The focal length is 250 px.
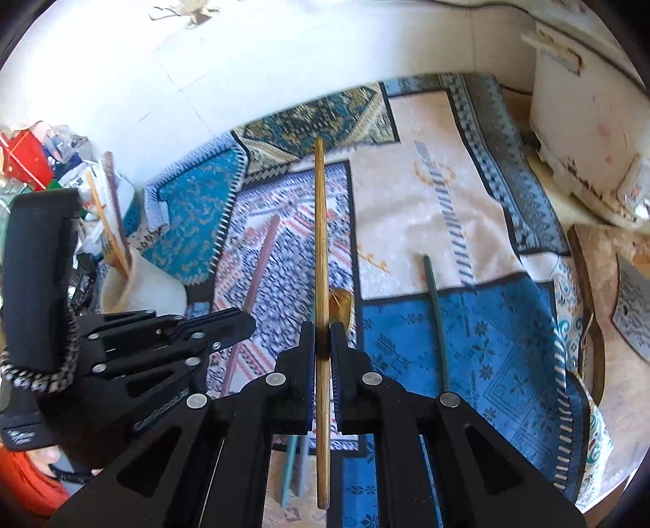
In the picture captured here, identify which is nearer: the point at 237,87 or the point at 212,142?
the point at 237,87

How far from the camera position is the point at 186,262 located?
332 mm

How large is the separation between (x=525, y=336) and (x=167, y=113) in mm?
570

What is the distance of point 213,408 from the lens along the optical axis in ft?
0.219

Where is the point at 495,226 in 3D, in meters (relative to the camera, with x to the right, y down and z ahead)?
(0.179, -0.042, 0.204)

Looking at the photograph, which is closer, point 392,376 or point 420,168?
point 392,376

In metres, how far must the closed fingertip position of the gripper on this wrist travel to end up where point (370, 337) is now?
0.093

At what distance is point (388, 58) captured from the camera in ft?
0.798

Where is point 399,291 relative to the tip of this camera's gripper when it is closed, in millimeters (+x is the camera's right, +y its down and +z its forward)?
(73, -16, 88)

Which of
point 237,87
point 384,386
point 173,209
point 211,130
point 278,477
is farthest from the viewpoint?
point 173,209

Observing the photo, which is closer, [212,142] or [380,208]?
[380,208]

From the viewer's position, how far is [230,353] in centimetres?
24.5

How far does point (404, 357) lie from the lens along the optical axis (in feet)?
0.627

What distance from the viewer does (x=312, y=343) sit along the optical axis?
0.101 metres

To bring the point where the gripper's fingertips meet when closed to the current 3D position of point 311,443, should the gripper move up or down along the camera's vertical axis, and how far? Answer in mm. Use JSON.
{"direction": "down", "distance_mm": 115}

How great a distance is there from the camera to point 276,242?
289 millimetres

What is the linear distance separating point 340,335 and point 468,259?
0.553 feet

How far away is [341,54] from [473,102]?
193mm

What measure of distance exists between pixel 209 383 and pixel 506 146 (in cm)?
47.0

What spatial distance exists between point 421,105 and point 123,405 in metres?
0.428

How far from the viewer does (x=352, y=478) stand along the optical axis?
0.507 ft

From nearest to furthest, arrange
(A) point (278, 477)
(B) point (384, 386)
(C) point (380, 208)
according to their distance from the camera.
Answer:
(B) point (384, 386) → (A) point (278, 477) → (C) point (380, 208)

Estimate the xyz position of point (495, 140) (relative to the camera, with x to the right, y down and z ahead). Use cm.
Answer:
(23.8, -17.1, 23.9)

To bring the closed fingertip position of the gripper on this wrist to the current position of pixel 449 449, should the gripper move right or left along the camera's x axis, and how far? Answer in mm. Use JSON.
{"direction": "right", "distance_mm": 35}

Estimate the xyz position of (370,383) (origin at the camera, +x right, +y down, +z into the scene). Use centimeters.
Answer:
(1.7, 3.8, 7.6)

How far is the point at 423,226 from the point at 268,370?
8.24 inches

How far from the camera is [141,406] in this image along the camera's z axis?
0.071 m
